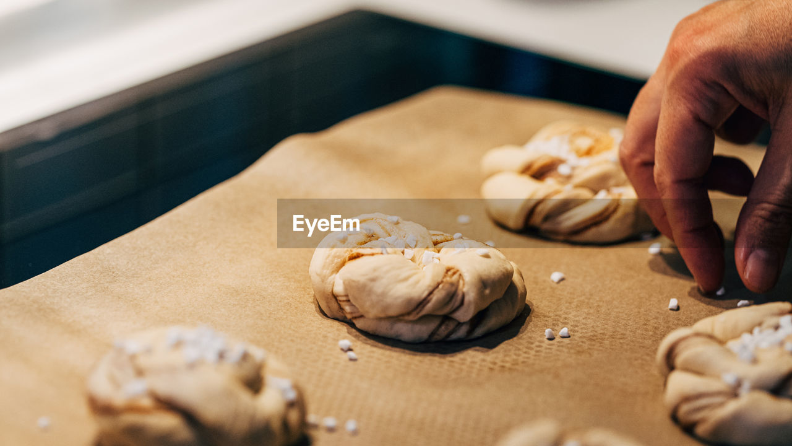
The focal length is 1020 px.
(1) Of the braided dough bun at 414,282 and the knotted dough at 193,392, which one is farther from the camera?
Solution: the braided dough bun
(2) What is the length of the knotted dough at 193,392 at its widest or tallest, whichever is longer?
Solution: 7.4 cm
